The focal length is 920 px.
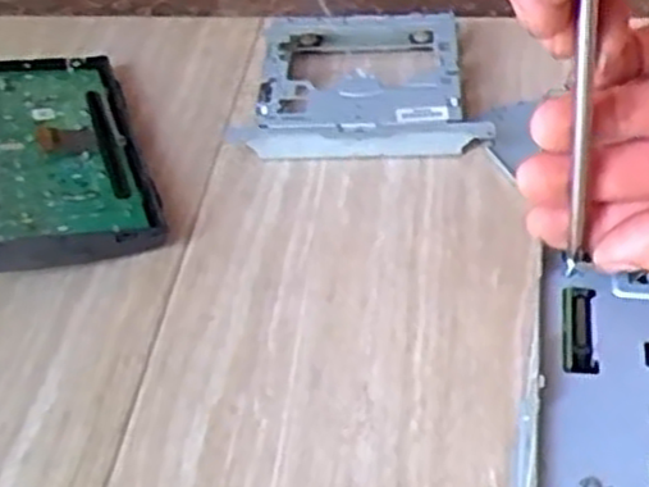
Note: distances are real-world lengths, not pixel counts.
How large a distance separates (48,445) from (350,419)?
0.500ft

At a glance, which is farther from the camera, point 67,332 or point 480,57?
point 480,57

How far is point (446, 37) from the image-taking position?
0.658 m

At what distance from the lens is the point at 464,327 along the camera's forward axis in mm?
513

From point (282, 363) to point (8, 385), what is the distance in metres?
0.145

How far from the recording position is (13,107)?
615mm

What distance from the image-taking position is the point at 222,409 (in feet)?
1.573

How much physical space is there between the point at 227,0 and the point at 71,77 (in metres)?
0.173

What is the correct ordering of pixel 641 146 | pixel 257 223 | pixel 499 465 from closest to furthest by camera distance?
pixel 641 146 → pixel 499 465 → pixel 257 223

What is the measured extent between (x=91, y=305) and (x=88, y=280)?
2.0 cm

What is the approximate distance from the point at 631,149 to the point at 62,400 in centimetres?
32.4

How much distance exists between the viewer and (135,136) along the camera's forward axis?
2.065 feet

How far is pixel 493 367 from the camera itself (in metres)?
0.487

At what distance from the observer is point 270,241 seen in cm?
56.4

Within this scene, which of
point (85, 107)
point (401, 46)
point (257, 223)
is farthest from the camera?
point (401, 46)

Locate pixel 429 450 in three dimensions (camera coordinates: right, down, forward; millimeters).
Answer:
(52, 102, 456)

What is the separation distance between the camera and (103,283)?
54.4 cm

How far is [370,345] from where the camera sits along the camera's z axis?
0.499 meters

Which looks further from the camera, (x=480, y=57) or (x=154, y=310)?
(x=480, y=57)

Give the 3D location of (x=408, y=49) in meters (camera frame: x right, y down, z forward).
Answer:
(0.064, -0.147, 0.700)

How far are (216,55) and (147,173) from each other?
152 millimetres

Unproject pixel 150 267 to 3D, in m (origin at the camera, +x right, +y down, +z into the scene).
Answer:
(-0.104, 0.014, 0.554)

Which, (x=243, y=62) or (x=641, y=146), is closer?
(x=641, y=146)
